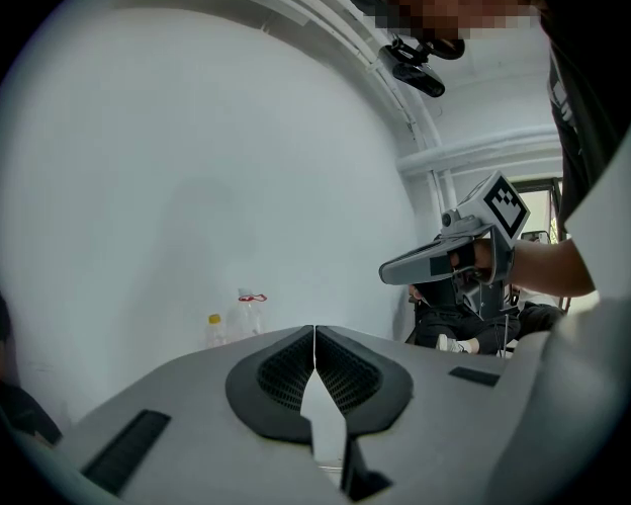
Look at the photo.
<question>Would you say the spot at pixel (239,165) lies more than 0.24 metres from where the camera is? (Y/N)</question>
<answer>Y</answer>
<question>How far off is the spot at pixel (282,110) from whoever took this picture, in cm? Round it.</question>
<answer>The z-distance from the camera to the spot at pixel (282,110) is 45 centimetres.</answer>
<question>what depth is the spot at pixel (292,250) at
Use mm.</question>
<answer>The z-distance from the camera to the spot at pixel (292,250) is 510 millimetres.</answer>
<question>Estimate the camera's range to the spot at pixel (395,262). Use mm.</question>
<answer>The distance between the lens and the spot at pixel (395,262) is 165 millimetres.</answer>
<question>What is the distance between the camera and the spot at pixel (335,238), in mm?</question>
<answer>In this image, the depth of the spot at pixel (335,238) is roughly 601 millimetres.</answer>
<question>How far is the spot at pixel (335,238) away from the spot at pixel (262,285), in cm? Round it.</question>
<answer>As the crow flies, the spot at pixel (335,238) to the spot at pixel (262,285) is 33 centimetres.</answer>
